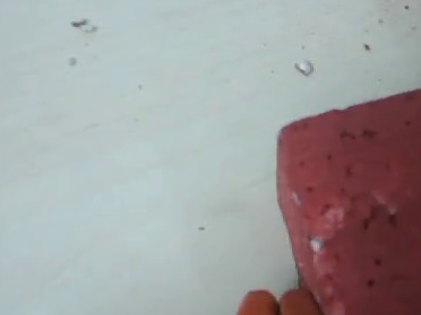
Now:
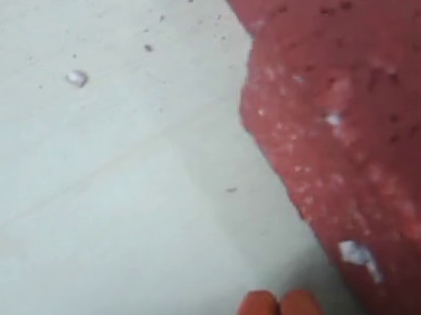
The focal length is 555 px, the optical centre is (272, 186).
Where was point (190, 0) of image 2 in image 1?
[406, 7]
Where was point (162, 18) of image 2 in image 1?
[380, 21]
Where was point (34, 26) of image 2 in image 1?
[270, 16]
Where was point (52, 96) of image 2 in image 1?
[282, 81]
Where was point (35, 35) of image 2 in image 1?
[270, 24]
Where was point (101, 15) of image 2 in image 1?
[327, 12]
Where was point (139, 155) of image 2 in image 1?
hidden
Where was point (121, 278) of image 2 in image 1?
hidden
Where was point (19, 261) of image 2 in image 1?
[249, 224]
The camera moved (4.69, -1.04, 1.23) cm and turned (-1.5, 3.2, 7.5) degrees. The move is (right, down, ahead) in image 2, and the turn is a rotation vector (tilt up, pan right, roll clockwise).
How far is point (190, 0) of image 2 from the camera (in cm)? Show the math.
Match in image 1: (406, 7)
Lens distortion: small
Without the rotation = (406, 7) rotated by (1.5, -3.2, -7.5) degrees = (349, -21)
Parallax in x = 349 − 190 = 159 px
Pixels from centre = 349 − 272 = 77 px
Depth = (focal length × move right − pixels from centre × move ahead) ÷ parallax = (555 × 4.69 − 77 × 1.23) ÷ 159 = (2602.95 − 94.71) ÷ 159 = 2508.24 ÷ 159 = 15.8 cm
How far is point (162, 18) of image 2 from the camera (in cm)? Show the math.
Match in image 1: (380, 21)
Lens distortion: small
Without the rotation = (380, 21) rotated by (1.5, -3.2, -7.5) degrees = (326, -4)
Parallax in x = 326 − 162 = 164 px
Pixels from centre = 326 − 272 = 54 px
Depth = (focal length × move right − pixels from centre × move ahead) ÷ parallax = (555 × 4.69 − 54 × 1.23) ÷ 164 = (2602.95 − 66.42) ÷ 164 = 2536.53 ÷ 164 = 15.5 cm
